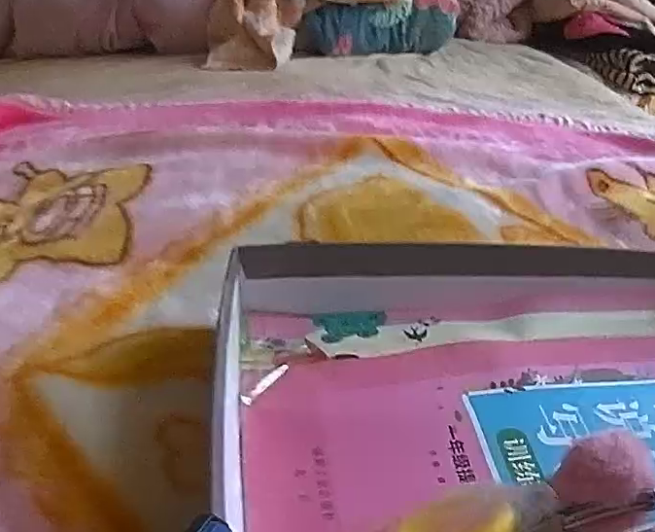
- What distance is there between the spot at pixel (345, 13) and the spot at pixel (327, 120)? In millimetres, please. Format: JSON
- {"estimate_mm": 573}
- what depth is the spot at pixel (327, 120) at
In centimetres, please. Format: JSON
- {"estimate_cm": 60.9}
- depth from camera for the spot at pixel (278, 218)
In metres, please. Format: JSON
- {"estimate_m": 0.407}
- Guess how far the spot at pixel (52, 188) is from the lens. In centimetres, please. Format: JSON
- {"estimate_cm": 44.9}
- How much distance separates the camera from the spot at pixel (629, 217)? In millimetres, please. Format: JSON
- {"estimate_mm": 458}
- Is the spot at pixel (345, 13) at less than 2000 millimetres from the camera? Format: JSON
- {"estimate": true}
